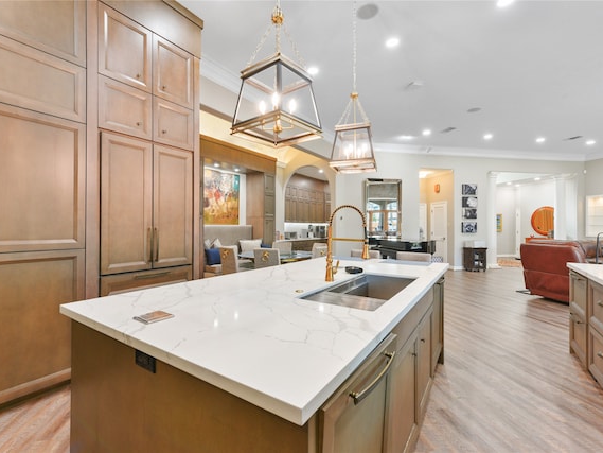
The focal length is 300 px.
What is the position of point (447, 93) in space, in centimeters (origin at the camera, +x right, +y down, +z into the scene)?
(230, -209, 477)

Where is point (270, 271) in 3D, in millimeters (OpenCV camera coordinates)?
(-234, 336, 2225)

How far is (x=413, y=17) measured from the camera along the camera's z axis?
116 inches

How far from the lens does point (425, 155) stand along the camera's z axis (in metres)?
8.19

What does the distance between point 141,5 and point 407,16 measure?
2407 mm

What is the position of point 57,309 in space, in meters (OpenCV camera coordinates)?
(-1.70, 0.58, 2.01)

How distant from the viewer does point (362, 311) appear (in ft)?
4.01

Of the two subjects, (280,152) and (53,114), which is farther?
(280,152)

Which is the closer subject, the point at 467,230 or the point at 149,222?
the point at 149,222

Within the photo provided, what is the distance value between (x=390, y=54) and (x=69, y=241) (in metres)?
3.80

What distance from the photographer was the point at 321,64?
3.81 metres

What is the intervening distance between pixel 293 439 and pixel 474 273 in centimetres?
844

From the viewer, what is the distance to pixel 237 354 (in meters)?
0.82

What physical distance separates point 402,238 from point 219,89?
5.56 metres

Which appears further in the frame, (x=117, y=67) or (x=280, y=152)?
(x=280, y=152)

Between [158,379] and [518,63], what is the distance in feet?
16.6

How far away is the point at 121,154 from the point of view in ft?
7.45

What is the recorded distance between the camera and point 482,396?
7.22 ft

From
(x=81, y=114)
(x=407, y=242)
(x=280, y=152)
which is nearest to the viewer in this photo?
(x=81, y=114)

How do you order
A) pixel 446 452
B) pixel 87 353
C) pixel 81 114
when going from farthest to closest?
pixel 81 114 > pixel 446 452 > pixel 87 353

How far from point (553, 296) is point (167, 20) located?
629cm

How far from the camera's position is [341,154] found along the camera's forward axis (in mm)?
3242

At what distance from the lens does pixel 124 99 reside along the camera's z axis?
7.49 ft
